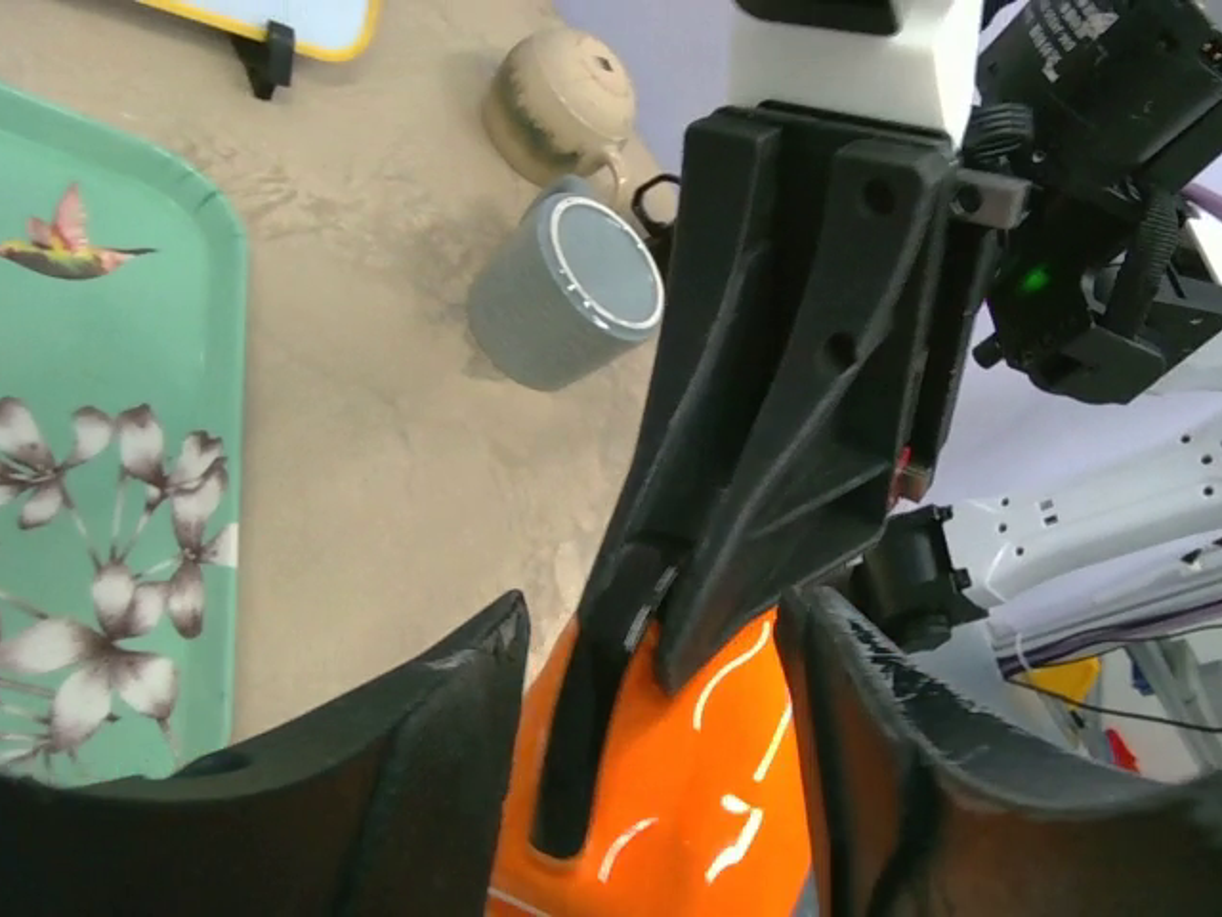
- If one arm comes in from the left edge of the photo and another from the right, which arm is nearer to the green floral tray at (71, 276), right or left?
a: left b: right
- a
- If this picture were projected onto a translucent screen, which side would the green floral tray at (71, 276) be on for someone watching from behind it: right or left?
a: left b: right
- b
